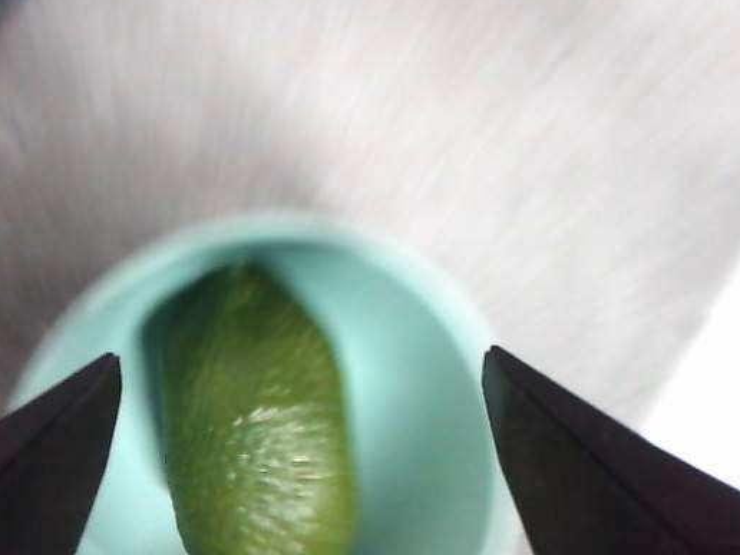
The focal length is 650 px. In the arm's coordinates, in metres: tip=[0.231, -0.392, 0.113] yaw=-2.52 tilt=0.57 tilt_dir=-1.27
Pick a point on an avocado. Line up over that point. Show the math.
Avocado: at (258, 442)
Spot straight below the gripper: (276, 358)
Offset right in the picture ≈ -0.005 m
Offset up in the picture ≈ -0.020 m
Picture right, in the arm's axes = (cos(yaw), sin(yaw)) = (cos(-2.52), sin(-2.52)) = (-0.813, -0.582)
Picture up, in the arm's axes = (-sin(yaw), cos(yaw)) = (0.582, -0.813)
Move = offset right · picture right + offset up · picture up = -0.005 · (-0.813, -0.582) + (-0.020) · (0.582, -0.813) = (-0.008, 0.019) m
New position = tip + move = (0.231, -0.392) + (-0.008, 0.019) = (0.223, -0.373) m
Length of the move = √((-0.008)² + 0.019²) = 0.021 m
Lined up to begin with (within 0.02 m)? 0.021 ≥ 0.02, so no
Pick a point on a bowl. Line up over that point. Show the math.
Bowl: at (409, 342)
Spot straight below the gripper: (276, 358)
Offset right in the picture ≈ 0.039 m
Offset up in the picture ≈ 0.003 m
Picture right, in the arm's axes = (cos(yaw), sin(yaw)) = (cos(-2.52), sin(-2.52)) = (-0.813, -0.582)
Picture up, in the arm's axes = (-sin(yaw), cos(yaw)) = (0.582, -0.813)
Move = offset right · picture right + offset up · picture up = 0.039 · (-0.813, -0.582) + 0.003 · (0.582, -0.813) = (-0.030, -0.025) m
New position = tip + move = (0.231, -0.392) + (-0.030, -0.025) = (0.201, -0.417) m
Length of the move = √((-0.030)² + (-0.025)²) = 0.039 m
Lined up to begin with (within 0.02 m)? 0.039 ≥ 0.02, so no
